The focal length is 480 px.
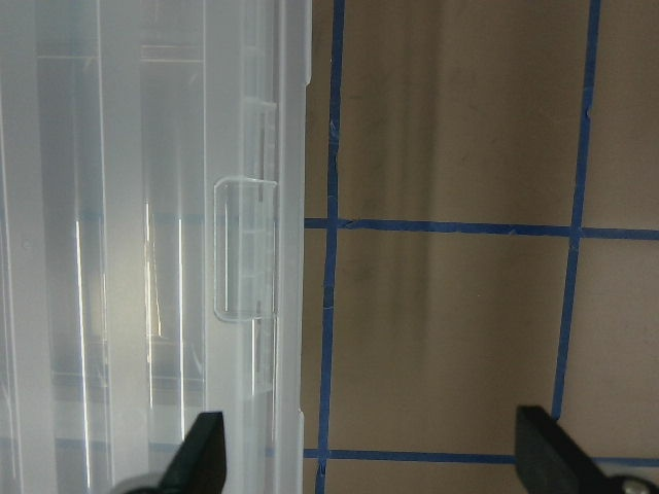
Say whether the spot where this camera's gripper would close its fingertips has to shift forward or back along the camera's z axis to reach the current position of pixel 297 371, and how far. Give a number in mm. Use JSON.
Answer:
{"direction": "forward", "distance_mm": 168}

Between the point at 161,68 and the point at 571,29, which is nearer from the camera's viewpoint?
the point at 161,68

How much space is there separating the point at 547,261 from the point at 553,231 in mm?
30

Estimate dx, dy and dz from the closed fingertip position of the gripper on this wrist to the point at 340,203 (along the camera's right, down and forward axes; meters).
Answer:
(-0.003, -0.099, 0.297)

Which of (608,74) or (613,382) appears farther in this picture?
(613,382)

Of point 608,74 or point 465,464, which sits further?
point 465,464

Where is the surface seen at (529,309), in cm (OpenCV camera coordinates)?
(19.4, 6.1, 47.0)

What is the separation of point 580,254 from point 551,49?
0.637 ft

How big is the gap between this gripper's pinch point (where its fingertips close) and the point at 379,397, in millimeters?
337

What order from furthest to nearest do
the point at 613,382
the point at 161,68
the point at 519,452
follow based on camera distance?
the point at 613,382 → the point at 161,68 → the point at 519,452

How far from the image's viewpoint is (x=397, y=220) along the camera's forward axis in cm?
45.9

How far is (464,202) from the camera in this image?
45.7 cm

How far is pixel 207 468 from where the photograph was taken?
0.413 feet

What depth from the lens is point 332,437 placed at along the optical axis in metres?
0.49

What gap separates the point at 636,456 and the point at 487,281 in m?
0.25

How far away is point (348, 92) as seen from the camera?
444 mm

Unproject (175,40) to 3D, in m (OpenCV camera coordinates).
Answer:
(-0.127, -0.169, 0.391)

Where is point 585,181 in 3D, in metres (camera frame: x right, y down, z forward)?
(0.241, -0.062, 0.454)

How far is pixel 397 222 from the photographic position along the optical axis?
45.9cm

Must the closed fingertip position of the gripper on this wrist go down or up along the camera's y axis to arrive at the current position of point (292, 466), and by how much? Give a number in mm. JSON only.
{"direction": "down", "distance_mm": 97}

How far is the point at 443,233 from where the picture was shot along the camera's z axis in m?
0.46

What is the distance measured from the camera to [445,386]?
0.48 metres

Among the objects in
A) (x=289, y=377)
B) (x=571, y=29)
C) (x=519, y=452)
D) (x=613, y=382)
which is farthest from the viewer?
(x=613, y=382)

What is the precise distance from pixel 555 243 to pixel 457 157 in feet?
0.41

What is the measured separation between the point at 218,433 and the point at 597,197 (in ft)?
1.44

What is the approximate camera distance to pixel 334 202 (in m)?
0.46

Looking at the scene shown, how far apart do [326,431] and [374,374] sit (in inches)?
3.05
